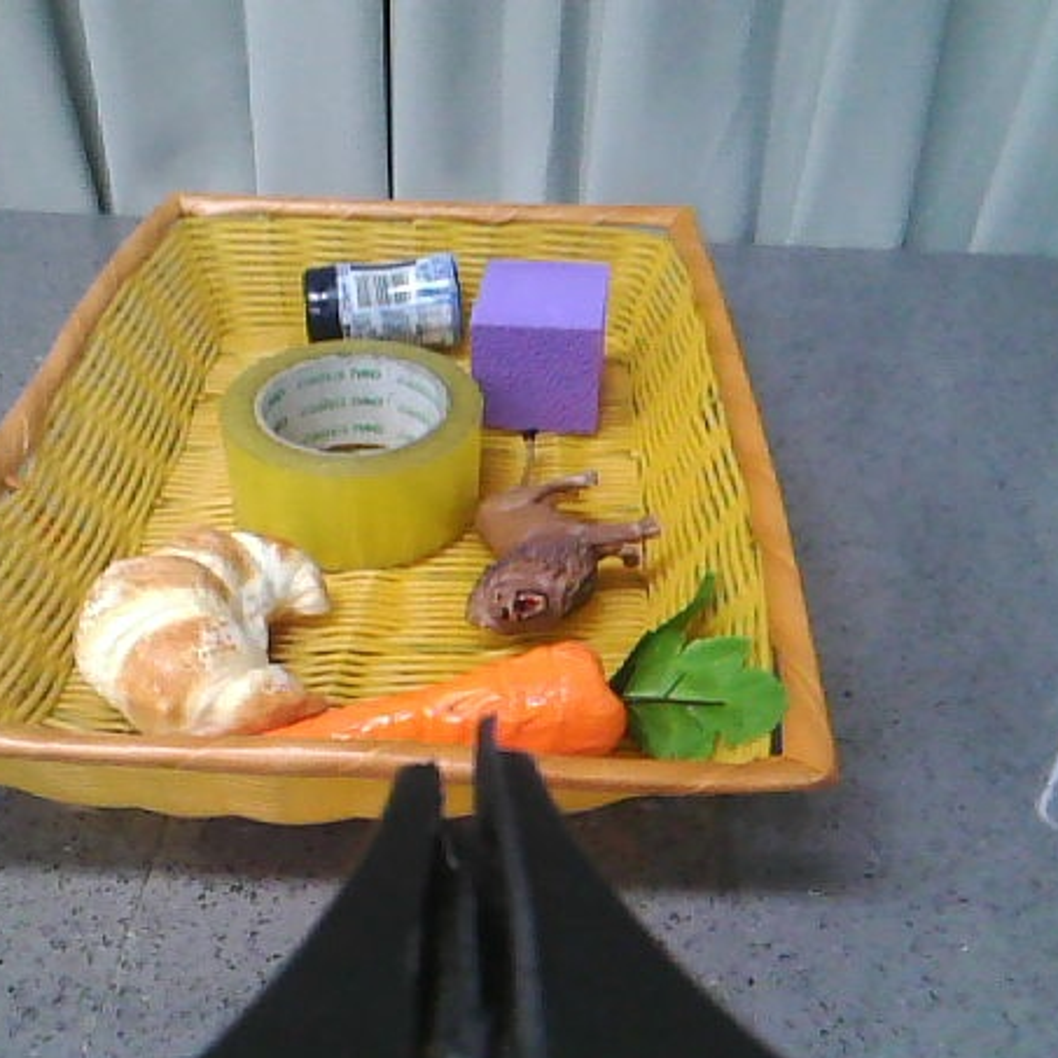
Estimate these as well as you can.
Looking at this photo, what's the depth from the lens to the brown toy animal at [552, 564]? 42.1 centimeters.
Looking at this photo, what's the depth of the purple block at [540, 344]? 51.7 centimeters.
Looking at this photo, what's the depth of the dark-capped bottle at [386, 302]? 57.3 centimeters.
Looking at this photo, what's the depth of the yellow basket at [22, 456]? 45.3 centimeters.
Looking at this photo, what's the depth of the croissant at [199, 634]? 37.0 centimeters.
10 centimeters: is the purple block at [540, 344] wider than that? No.
